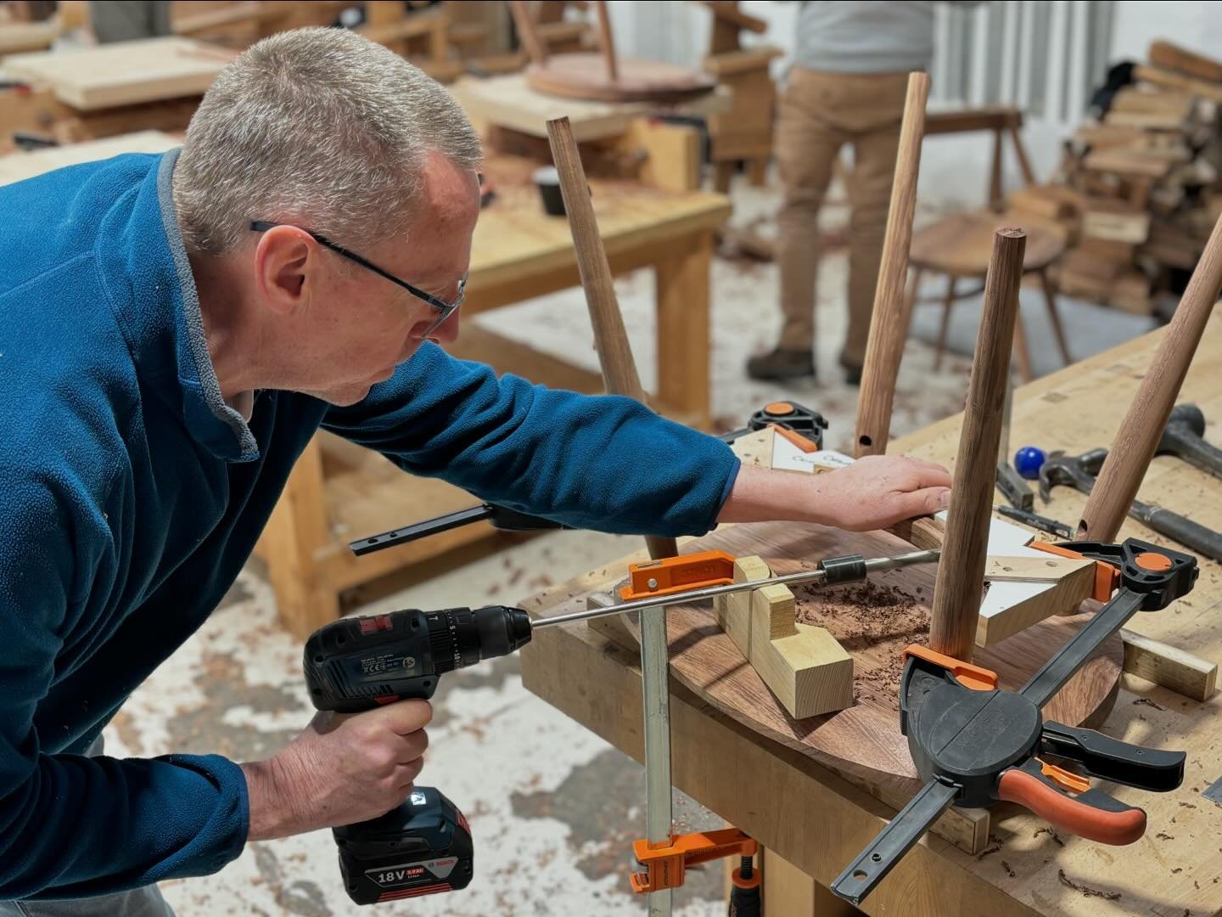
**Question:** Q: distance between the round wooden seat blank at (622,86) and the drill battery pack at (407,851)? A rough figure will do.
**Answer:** approx. 7 feet

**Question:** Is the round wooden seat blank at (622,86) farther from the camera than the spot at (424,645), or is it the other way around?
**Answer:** the round wooden seat blank at (622,86)

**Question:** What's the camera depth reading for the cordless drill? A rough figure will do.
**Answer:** approx. 5 feet

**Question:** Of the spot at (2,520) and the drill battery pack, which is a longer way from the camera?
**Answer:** the drill battery pack

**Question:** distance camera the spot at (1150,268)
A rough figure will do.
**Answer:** approx. 14 feet

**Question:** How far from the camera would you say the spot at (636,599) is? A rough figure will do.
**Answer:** approx. 5 feet

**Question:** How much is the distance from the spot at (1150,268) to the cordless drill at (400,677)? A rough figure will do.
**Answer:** approx. 11 feet

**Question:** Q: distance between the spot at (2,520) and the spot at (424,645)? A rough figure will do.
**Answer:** approx. 1 foot

